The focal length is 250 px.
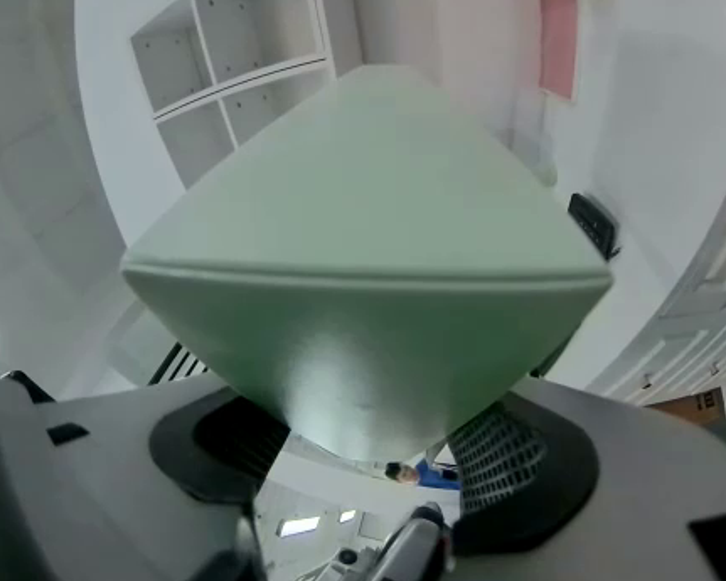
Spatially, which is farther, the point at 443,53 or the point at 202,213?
the point at 443,53

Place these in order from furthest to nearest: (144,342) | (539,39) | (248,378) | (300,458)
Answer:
1. (144,342)
2. (300,458)
3. (539,39)
4. (248,378)

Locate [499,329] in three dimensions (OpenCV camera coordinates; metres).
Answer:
(0.018, 0.006, 0.032)

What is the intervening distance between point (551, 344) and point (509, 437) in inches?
1.60

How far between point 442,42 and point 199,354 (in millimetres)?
790

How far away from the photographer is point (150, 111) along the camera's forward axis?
0.539 meters

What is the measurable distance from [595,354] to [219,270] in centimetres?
55.9

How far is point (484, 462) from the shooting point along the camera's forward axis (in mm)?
72

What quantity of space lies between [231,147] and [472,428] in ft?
3.632

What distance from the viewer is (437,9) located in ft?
1.267

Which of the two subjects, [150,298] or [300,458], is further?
[300,458]

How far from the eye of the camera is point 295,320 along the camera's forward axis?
0.033 metres

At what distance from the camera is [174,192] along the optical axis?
1119 mm

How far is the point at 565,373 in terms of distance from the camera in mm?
475

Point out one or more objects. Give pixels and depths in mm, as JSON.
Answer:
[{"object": "folder", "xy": [369, 241], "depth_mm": 31}]

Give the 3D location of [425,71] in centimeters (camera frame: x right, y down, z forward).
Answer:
(16.8, -57.9, 51.9)

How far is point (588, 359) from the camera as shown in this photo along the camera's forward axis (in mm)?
386

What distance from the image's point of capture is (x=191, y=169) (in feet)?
2.436
